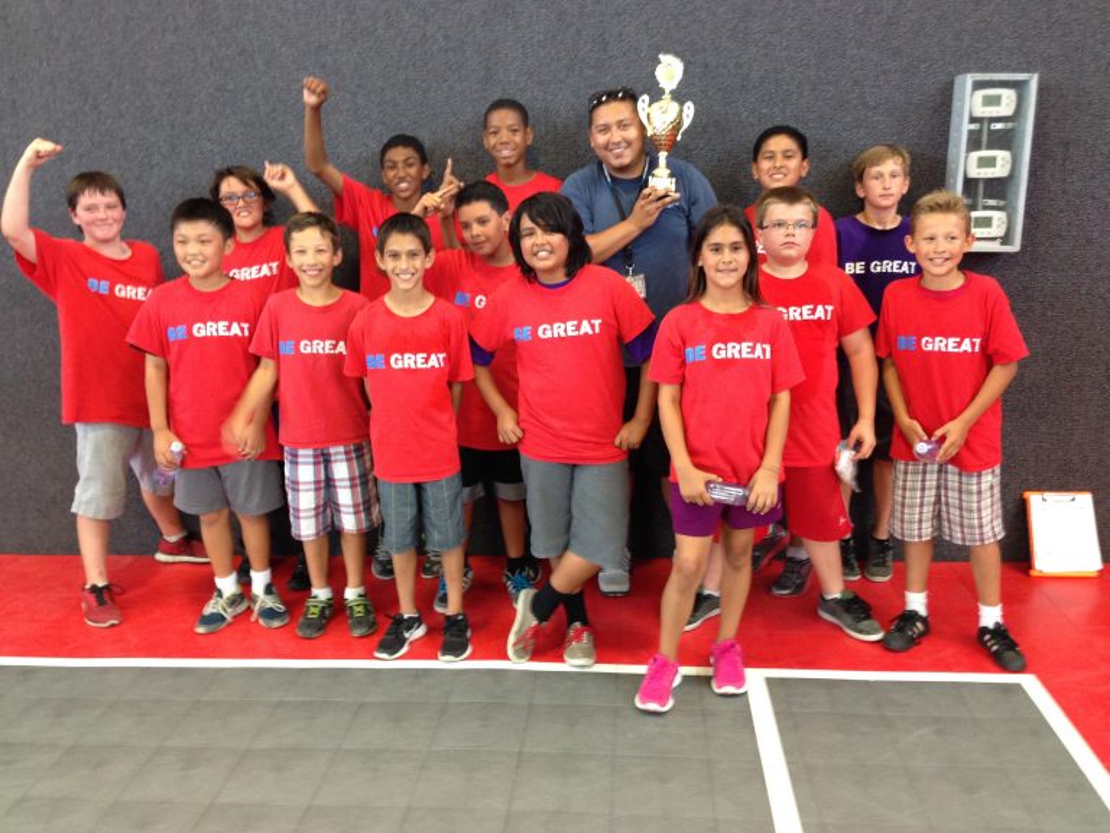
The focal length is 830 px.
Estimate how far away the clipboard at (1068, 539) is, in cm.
316.4
